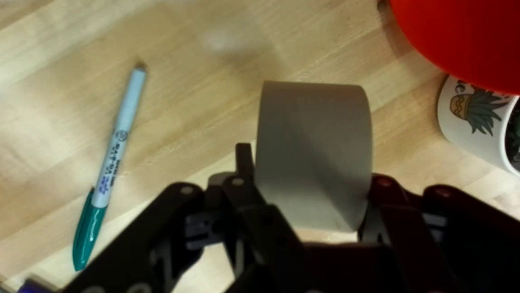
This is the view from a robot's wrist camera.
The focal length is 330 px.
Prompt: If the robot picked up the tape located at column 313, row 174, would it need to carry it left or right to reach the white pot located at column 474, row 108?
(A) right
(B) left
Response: A

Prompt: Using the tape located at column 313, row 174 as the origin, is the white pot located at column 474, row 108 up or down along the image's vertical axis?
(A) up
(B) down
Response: A

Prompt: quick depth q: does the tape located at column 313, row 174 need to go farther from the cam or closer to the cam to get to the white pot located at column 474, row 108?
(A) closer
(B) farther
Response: B

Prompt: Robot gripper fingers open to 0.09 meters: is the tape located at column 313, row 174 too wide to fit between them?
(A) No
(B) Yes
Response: A

